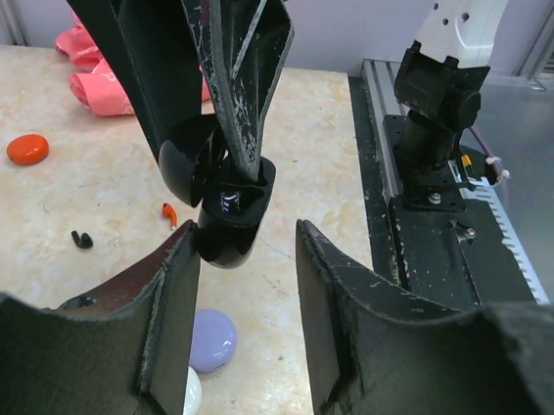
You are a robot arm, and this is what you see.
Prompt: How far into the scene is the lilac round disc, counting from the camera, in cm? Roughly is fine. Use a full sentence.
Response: The lilac round disc appears at a camera distance of 30 cm.

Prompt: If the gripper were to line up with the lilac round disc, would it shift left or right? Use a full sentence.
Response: Compared with the jaws, the lilac round disc is off to the left.

